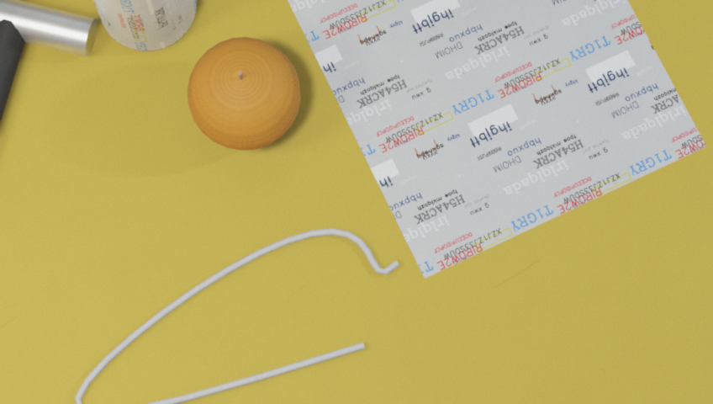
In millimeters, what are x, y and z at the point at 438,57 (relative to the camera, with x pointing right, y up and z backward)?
(56, 98, -1247)

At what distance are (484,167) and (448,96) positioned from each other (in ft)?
0.181

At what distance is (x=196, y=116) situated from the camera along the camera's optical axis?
3.908ft

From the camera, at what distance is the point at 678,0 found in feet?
4.125

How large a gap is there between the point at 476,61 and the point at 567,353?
0.680 ft

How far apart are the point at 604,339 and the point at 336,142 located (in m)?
0.221

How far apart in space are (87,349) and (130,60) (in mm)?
199

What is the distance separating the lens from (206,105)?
117.8cm

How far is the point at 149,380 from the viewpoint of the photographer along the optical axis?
1.195 meters

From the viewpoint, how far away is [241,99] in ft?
3.841

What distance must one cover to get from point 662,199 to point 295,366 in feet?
0.878

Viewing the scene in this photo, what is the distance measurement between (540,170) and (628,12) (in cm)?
12.8

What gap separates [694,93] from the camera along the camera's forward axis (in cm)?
124.2

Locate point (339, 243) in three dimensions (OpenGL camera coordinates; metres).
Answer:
(-0.011, -0.028, -1.217)

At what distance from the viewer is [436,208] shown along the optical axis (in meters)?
1.222

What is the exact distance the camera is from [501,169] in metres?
1.229

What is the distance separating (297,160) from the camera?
4.036ft

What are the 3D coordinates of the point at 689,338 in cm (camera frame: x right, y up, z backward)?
(21.7, -8.9, -120.2)
